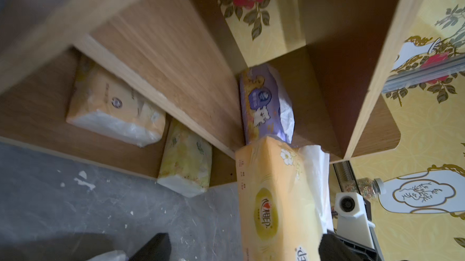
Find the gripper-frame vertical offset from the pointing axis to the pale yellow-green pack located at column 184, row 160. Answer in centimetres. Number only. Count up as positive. -6.5
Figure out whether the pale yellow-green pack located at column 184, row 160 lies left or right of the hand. left
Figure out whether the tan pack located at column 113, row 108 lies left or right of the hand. left
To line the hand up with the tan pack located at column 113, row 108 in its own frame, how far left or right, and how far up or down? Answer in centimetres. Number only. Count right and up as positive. [-14.3, 3.3]
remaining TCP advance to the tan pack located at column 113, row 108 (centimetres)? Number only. 12.9
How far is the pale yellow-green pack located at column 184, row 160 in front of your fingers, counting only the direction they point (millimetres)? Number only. 184
